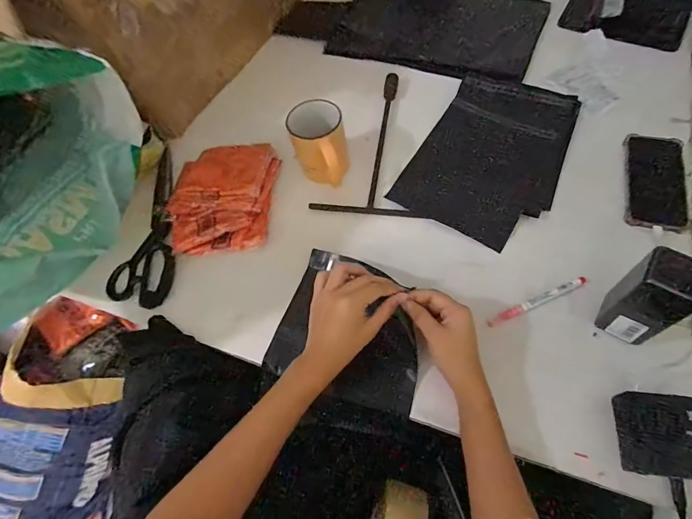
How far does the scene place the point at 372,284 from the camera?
433 mm

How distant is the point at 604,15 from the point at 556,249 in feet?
1.69

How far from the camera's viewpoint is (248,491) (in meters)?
0.37

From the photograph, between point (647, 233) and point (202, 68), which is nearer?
point (647, 233)

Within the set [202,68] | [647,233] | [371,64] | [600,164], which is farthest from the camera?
[371,64]

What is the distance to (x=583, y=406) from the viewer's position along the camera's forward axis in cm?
41.7

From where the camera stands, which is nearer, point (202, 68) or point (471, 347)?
point (471, 347)

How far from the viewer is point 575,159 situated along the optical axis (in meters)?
0.58

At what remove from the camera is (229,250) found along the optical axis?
0.58m

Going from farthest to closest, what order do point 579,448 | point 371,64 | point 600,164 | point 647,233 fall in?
point 371,64, point 600,164, point 647,233, point 579,448

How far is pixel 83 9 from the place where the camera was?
1.762 feet

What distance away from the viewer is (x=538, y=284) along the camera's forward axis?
490mm

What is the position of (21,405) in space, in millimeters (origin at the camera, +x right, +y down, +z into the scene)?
(-587, 267, 792)

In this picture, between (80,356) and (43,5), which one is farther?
(80,356)

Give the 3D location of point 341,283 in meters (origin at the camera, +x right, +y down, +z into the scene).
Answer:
(-0.003, 0.026, 0.439)

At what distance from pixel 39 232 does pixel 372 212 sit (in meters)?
0.43

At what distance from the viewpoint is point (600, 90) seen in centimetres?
64.3

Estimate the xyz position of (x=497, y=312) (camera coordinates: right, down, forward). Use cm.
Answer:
(19.1, 6.7, 48.2)

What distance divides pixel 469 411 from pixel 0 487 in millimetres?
1030

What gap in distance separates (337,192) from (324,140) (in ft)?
0.29

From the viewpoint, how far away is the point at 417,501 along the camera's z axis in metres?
0.44

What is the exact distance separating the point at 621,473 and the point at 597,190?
1.211 ft

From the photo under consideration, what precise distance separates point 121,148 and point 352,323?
0.35m
